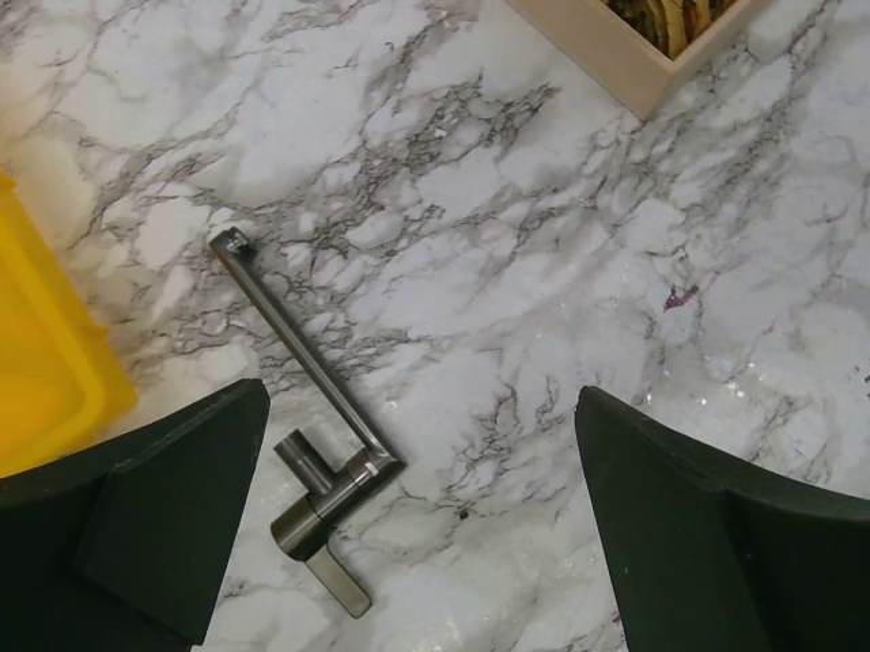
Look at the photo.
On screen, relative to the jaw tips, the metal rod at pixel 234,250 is higher.
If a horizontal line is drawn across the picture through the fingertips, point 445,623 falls below it.
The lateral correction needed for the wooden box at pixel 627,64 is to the right.
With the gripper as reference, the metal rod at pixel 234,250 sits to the left.
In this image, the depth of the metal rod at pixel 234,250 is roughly 34 cm.
